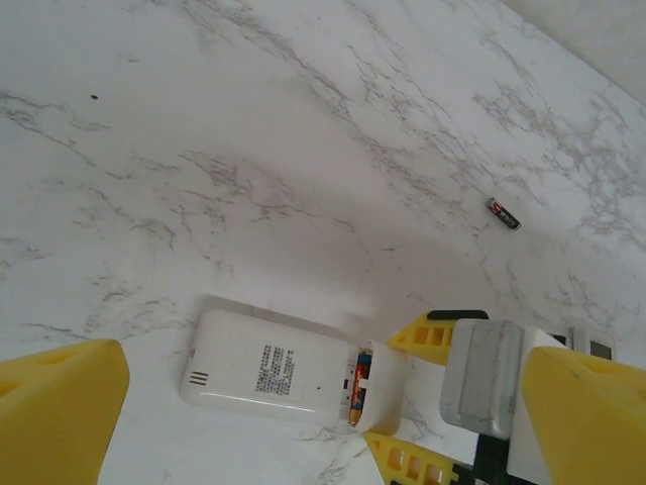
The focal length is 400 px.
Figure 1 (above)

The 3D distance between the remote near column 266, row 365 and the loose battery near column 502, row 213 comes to 10.7 in.
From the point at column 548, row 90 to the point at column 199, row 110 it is 17.6 in.
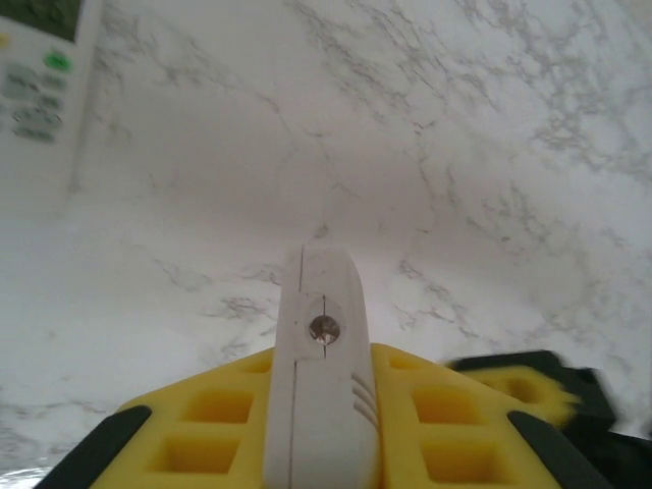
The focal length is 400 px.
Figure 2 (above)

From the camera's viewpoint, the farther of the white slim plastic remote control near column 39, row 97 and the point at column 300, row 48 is the point at column 300, row 48.
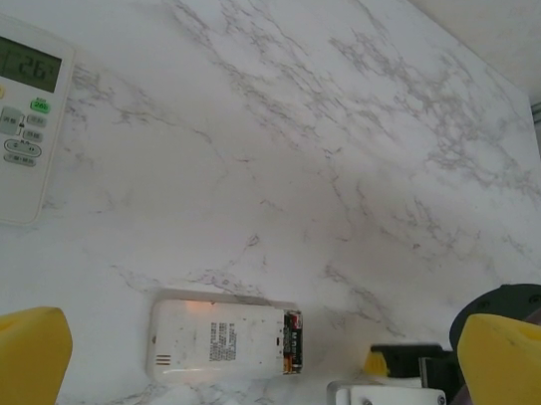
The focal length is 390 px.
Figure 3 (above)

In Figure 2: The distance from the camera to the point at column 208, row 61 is 9.9 in.
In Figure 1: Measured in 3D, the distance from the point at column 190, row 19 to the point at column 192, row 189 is 4.9 in.
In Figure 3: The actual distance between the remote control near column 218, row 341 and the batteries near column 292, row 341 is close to 2.7 in.
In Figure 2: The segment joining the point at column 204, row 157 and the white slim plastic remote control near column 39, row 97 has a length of 3.4 in.
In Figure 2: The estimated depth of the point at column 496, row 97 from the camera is 16.2 in.
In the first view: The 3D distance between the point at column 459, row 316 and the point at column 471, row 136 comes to 9.4 in.
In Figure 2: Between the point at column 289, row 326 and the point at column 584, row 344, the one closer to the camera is the point at column 289, row 326.
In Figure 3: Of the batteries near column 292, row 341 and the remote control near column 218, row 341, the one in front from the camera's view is the remote control.
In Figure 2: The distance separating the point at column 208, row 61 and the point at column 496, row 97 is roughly 11.9 in.
